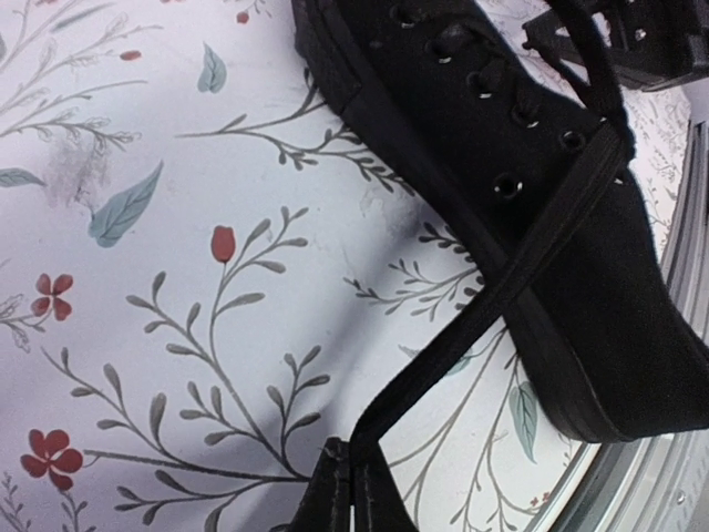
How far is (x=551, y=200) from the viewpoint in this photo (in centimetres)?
8.8

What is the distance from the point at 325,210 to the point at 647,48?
18.5 centimetres

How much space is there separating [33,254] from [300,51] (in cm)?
12.2

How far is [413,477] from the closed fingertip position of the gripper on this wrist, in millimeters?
29

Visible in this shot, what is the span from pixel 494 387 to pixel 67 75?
7.65 inches

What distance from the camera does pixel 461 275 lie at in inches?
5.20

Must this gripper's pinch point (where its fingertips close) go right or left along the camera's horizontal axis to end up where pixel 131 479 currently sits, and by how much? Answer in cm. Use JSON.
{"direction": "left", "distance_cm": 6.0}

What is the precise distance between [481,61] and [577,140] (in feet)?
0.127

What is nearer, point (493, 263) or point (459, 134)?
point (459, 134)

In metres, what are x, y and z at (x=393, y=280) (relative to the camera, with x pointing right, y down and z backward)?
(0.014, 0.007, -0.122)

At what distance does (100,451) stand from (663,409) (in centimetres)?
17.1

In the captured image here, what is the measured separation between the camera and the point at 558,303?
103 mm

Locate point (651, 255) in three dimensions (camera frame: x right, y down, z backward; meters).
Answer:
(0.087, -0.002, -0.085)

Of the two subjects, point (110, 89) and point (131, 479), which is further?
point (110, 89)

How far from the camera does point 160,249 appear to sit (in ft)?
0.326

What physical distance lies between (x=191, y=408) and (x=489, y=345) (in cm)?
10.1

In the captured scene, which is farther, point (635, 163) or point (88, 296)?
point (635, 163)

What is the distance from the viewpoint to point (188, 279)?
10.0cm

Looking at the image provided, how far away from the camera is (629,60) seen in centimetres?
13.8

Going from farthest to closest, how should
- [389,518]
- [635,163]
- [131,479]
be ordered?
[635,163] > [131,479] > [389,518]

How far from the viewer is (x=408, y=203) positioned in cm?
13.3

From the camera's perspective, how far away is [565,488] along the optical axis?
4.89 inches

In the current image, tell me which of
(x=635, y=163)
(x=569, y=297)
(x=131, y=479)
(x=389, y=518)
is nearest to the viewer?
(x=389, y=518)

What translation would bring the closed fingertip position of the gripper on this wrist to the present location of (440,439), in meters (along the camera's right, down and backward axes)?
(0.029, 0.007, -0.019)

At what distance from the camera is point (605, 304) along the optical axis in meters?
0.093

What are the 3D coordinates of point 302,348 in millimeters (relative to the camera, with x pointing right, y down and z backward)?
(-14, 25, -106)

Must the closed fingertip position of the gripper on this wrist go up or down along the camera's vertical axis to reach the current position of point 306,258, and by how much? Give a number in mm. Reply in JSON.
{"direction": "up", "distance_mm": 52}
